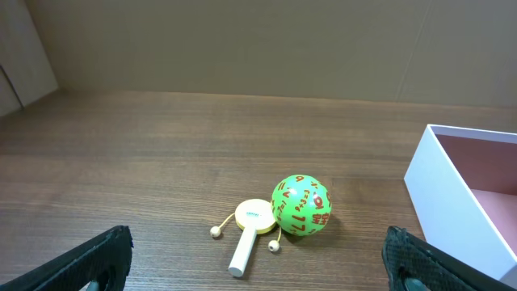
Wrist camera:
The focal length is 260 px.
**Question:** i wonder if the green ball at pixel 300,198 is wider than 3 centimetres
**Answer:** Yes

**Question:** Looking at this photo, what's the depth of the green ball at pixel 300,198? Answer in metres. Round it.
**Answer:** 0.26 metres

